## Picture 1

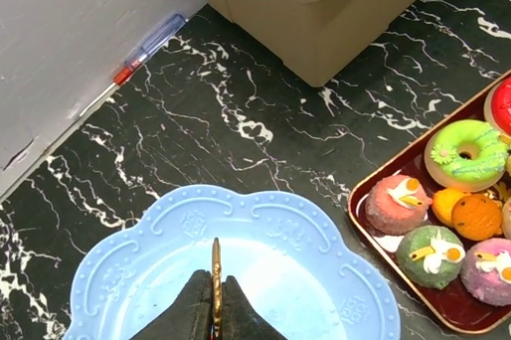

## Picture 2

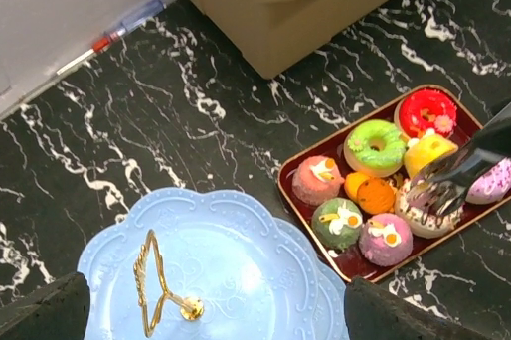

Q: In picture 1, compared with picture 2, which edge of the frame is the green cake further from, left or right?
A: left
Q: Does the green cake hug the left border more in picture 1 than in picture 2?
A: no
